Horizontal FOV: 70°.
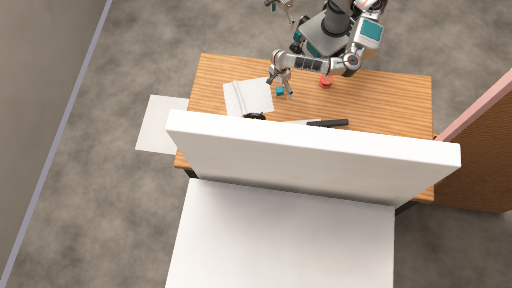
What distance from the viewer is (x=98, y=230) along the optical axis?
8.416ft

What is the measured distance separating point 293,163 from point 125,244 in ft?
6.405

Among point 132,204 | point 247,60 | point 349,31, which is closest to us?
point 247,60

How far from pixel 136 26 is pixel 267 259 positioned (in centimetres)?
272.4

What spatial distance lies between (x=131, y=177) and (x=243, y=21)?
1619 mm

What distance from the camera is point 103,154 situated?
277.6 centimetres

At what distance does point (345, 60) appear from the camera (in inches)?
67.11

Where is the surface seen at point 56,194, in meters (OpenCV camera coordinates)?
(-1.468, 0.372, 2.677)

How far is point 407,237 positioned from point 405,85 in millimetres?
1081

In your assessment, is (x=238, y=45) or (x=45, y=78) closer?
(x=45, y=78)

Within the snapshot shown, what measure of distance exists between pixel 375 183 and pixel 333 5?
1.508 metres

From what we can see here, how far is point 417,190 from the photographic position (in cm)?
102.7

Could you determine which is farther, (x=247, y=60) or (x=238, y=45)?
(x=238, y=45)

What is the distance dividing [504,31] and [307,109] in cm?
220.2

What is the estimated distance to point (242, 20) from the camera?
3.177 meters

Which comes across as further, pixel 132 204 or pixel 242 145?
pixel 132 204

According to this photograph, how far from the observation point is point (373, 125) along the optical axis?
6.213 feet

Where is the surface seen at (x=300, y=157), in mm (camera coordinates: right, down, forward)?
(113, 34, 923)

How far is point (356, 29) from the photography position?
1.768 m

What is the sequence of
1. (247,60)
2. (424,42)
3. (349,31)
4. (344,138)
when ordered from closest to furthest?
(344,138), (247,60), (349,31), (424,42)

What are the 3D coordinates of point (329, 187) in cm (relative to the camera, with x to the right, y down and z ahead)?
(23.0, 13.6, 113.7)

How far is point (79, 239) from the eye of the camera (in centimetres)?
254.8

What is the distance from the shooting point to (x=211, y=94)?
6.585 ft
